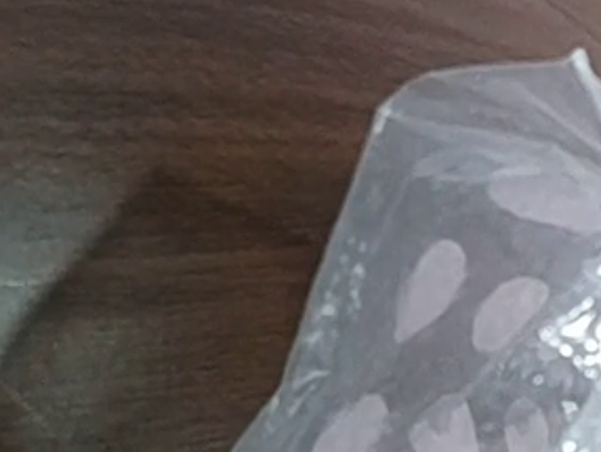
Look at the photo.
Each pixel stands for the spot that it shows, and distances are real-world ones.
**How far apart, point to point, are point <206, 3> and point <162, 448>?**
103 millimetres

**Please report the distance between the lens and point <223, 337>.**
151 millimetres

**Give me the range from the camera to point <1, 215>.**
125 millimetres

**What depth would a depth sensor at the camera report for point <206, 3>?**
165 millimetres

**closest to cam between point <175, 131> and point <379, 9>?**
point <175, 131>

